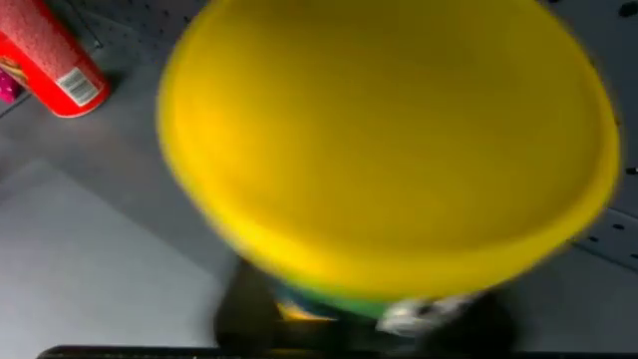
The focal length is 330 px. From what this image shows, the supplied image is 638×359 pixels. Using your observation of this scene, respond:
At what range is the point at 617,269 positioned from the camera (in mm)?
235

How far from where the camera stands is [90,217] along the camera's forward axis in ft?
0.94

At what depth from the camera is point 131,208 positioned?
0.956ft

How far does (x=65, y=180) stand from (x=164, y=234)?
0.13 meters

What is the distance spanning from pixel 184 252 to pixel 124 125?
0.17m

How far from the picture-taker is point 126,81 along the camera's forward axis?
37.4 centimetres

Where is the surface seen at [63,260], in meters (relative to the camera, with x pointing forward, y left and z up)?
(0.267, 0.212, -0.065)

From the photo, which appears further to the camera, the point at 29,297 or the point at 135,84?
the point at 135,84

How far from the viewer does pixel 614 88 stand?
0.540 ft

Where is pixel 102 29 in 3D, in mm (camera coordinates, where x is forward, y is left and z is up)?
(387, 262, 181)

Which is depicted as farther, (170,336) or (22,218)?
(22,218)

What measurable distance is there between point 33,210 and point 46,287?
82 millimetres

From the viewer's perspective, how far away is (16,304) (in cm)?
24.9

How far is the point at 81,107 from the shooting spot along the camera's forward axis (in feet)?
1.11

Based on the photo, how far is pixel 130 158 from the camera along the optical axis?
1.058 feet

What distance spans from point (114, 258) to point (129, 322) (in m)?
0.06

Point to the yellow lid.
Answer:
(389,150)

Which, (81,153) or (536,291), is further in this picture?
(81,153)
